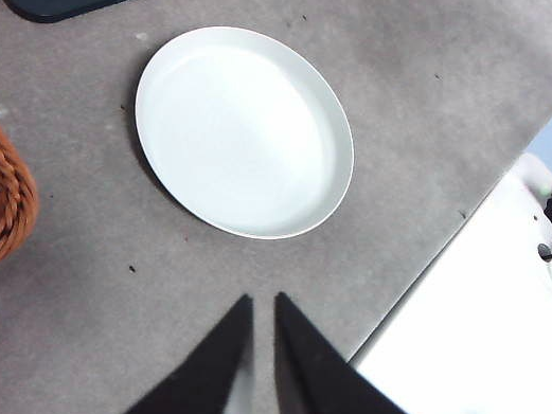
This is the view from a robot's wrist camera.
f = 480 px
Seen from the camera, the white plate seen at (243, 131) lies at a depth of 39.4 cm.
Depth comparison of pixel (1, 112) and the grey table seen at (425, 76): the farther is the grey table seen at (425, 76).
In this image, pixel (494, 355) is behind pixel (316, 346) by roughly 34.2 cm.
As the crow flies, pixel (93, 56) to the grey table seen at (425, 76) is 34.6 cm.
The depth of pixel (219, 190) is 36.7 cm.
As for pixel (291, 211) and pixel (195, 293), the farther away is pixel (291, 211).
